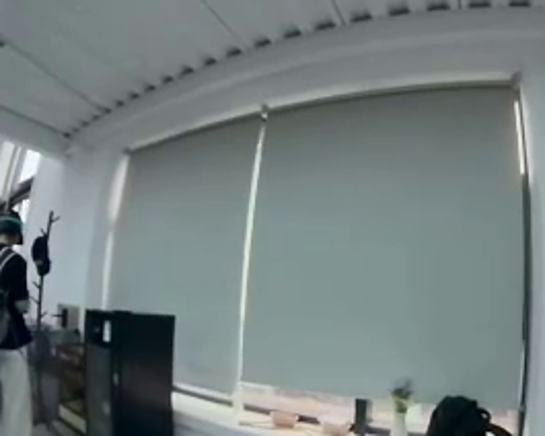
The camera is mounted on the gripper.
Q: how far away is point (537, 426) from the camera in this shot
[centimeters] No need to be exact. Don't use digits.
A: eighty centimetres
Q: Please report the distance between the lens and point (348, 303). [centimeters] No need to be exact. Don't use digits.
A: one hundred sixty-four centimetres
Q: How far back from the lens is point (190, 159)? [centimeters] No need to be exact. Don't use digits.
A: two hundred seventy-one centimetres
Q: What's the 3D distance point (311, 223) to point (157, 251)? [centimeters] No need to be exact. Don't use digits.
A: one hundred forty-one centimetres
Q: How much distance separates the camera from point (206, 311)? [centimeters] No need to be exact. Don't use digits.
A: two hundred twenty centimetres
Q: From where this photo was taken, how far away is point (157, 251)? [centimeters] No need to be exact. Don't use digits.
A: two hundred sixty-five centimetres
Q: What depth would a depth sensor at the camera report for point (311, 223)? [centimeters] No need to be exact. Don't use digits.
A: one hundred ninety-one centimetres
